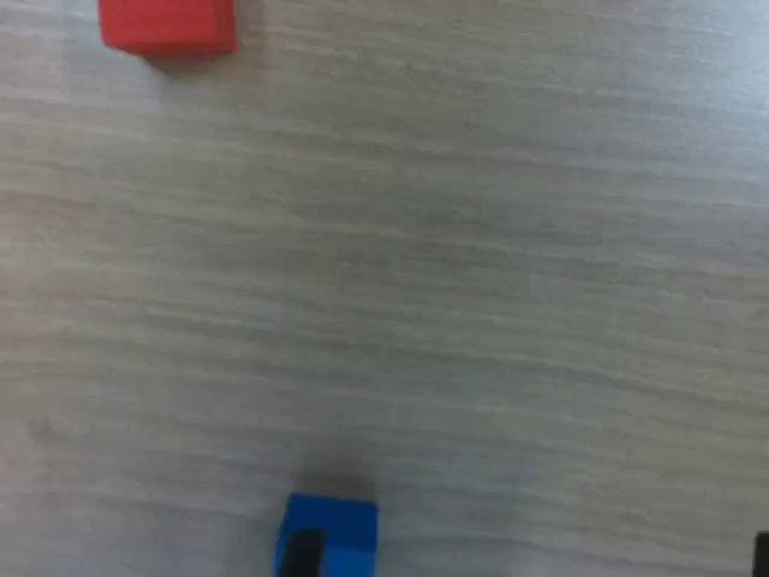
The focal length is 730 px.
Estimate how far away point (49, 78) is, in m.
0.187
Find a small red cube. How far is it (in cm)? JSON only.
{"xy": [161, 29], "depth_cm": 15.9}
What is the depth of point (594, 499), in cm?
20.9
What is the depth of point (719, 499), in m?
0.209
